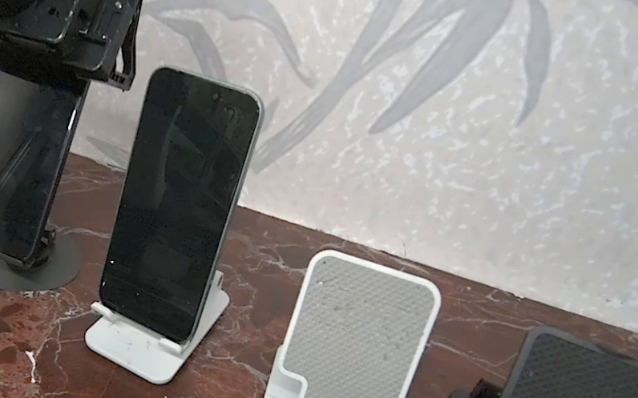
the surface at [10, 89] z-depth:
0.342m
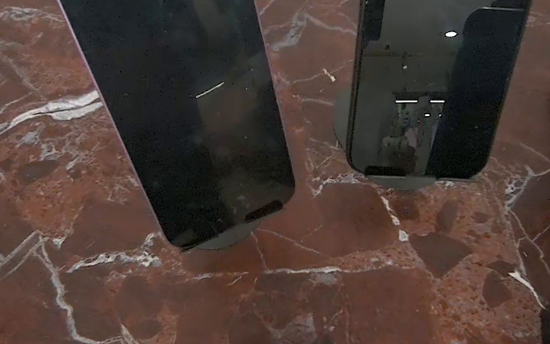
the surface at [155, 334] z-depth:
0.248m
